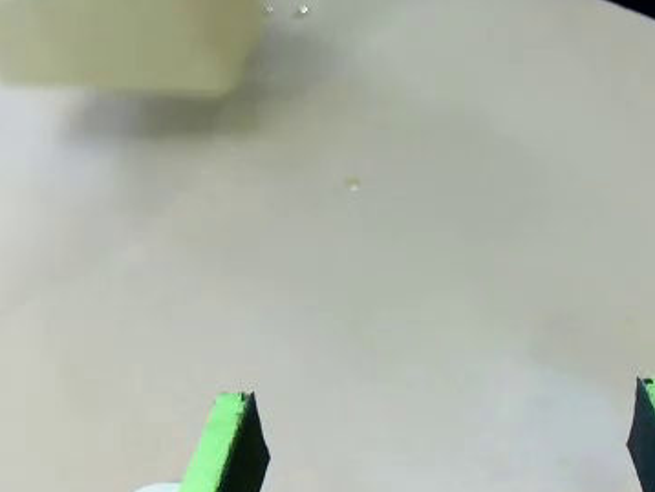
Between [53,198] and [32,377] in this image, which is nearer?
[32,377]

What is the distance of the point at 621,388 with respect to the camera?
25.6 cm

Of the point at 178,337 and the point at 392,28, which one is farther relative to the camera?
the point at 392,28

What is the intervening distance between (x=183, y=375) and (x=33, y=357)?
0.355 ft

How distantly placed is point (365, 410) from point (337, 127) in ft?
0.565

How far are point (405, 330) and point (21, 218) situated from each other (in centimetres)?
29.1

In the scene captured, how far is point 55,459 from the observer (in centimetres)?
32.5

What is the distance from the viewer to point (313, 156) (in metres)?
0.378

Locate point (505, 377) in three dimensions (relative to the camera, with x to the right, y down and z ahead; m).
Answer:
(0.076, 0.057, 0.276)

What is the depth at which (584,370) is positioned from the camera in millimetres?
266

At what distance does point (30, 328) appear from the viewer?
0.379m

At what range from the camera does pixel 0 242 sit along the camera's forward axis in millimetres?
430

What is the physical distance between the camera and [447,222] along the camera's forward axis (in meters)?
0.327

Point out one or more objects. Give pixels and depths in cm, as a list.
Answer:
- carrier (96, 28): 34.2 cm

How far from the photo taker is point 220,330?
1.100 feet

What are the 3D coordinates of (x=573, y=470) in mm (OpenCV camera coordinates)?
(97, 91, 245)

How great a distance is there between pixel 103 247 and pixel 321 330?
6.25 inches

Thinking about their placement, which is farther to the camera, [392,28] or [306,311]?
[392,28]
